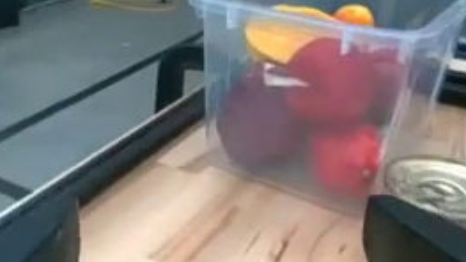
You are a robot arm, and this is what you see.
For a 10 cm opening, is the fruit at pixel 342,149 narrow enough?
Yes
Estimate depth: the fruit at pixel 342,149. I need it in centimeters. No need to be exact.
Somewhere near 42 cm.
